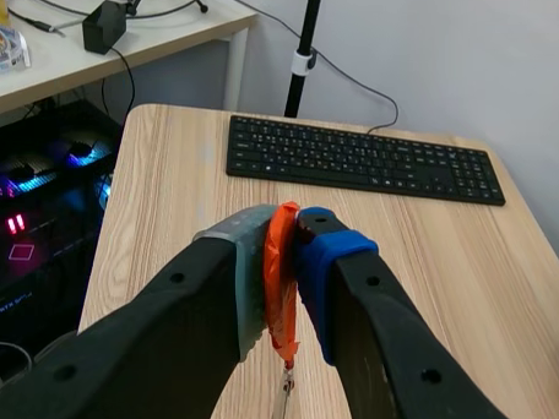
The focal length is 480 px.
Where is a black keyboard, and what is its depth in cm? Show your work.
Pixel: (365, 157)
Opposite edges: (227, 144), (496, 175)
Size in the image = √((496 - 227)² + (175 - 144)²) = 271 px
Physical size ≈ 41.1 cm
Distance from the camera = focal length · physical size / size in the image = 480 · 41.1 / 271 = 72.8 cm
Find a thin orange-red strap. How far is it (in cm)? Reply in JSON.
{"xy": [281, 292], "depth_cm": 11.8}
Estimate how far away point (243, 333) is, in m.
0.11
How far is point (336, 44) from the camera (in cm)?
90.2
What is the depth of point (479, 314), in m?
0.57
